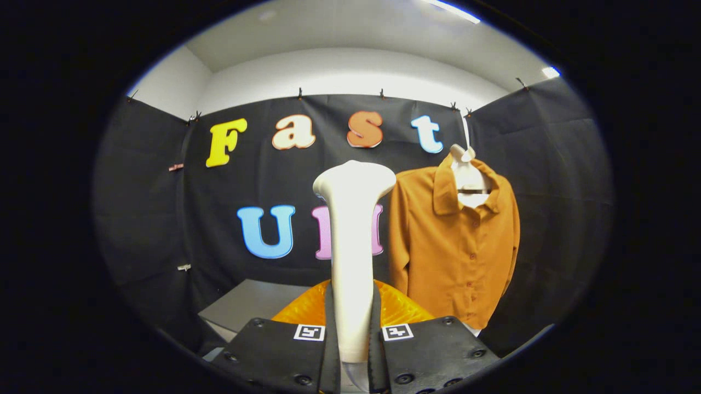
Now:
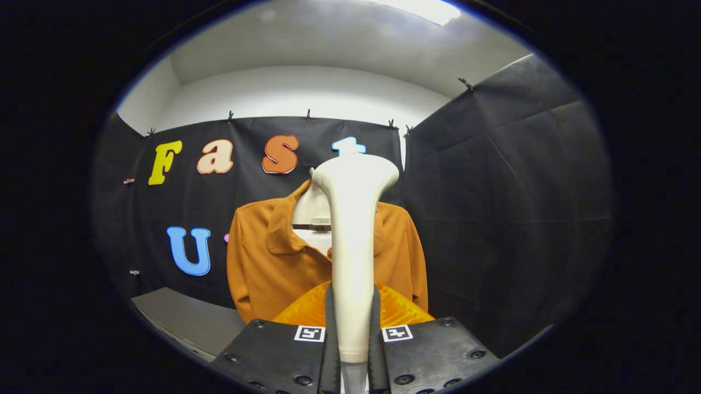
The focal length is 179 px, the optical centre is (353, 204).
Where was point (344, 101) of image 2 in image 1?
[410, 81]
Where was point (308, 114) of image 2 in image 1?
[381, 93]
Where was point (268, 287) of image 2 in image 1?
[436, 246]
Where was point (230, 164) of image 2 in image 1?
[312, 138]
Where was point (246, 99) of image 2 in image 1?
[309, 76]
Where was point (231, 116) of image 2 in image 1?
[301, 93]
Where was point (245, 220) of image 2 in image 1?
[408, 186]
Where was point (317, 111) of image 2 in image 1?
[388, 91]
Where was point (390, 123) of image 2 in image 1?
[452, 105]
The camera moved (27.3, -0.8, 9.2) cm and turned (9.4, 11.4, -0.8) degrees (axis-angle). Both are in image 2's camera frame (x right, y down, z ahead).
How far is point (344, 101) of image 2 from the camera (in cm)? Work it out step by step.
Match in image 1: (410, 81)
Lens distortion: too large to triangulate
Depth: about 107.5 cm
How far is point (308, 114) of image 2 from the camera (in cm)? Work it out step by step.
Match in image 1: (381, 93)
Lens distortion: too large to triangulate
Depth: about 96.3 cm
